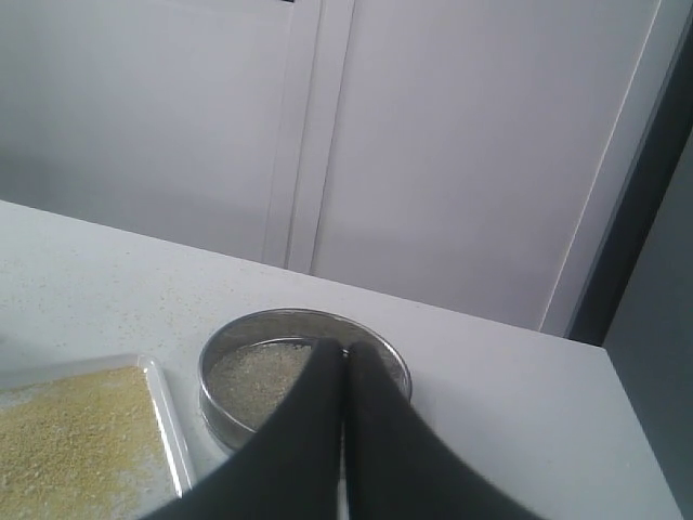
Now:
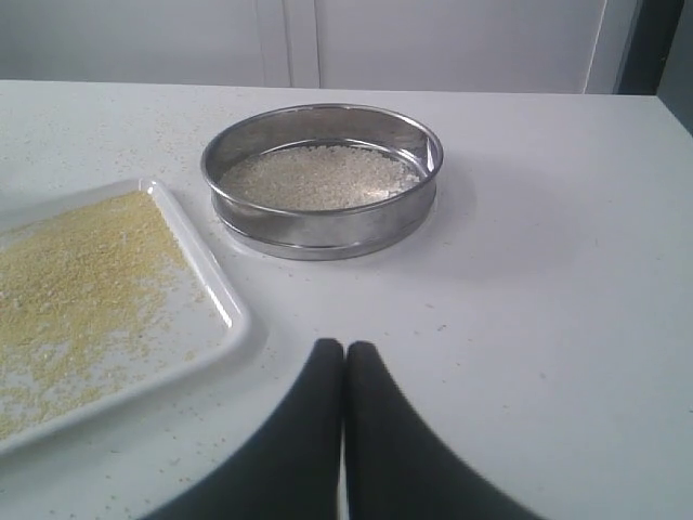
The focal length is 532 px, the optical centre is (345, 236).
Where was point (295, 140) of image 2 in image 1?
[284, 335]
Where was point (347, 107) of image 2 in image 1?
[336, 318]
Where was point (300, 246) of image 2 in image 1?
hidden
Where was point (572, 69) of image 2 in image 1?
[538, 288]
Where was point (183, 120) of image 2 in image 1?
[188, 289]
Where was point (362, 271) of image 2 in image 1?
hidden
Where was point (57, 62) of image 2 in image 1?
[81, 185]
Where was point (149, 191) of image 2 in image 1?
[145, 370]
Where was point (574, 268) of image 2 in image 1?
out of view
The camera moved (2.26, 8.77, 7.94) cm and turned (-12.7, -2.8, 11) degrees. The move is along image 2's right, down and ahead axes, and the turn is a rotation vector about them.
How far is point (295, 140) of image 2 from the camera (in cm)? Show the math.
Same point in image 1: (284, 335)
Lens distortion: small
Corrected for the turn = (284, 335) rotated by (12.7, 2.8, -11) degrees = (319, 224)
Disparity in y = 224 - 140 = 84 px
Pixels from centre = 224 - 236 = -12 px
Depth = (focal length · move down - pixels from centre · move ahead) / disparity = (532 · 8.77 - (-12) · 7.94) / 84 = (4665.64 - (-95.28)) / 84 = 4760.92 / 84 = 56.7 cm
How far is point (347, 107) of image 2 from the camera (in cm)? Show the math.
Same point in image 1: (336, 318)
Lens distortion: small
Corrected for the turn = (336, 318) rotated by (12.7, 2.8, -11) degrees = (366, 198)
Disparity in y = 198 - 107 = 91 px
Pixels from centre = 198 - 236 = -38 px
Depth = (focal length · move down - pixels from centre · move ahead) / disparity = (532 · 8.77 - (-38) · 7.94) / 91 = (4665.64 - (-301.72)) / 91 = 4967.36 / 91 = 54.6 cm
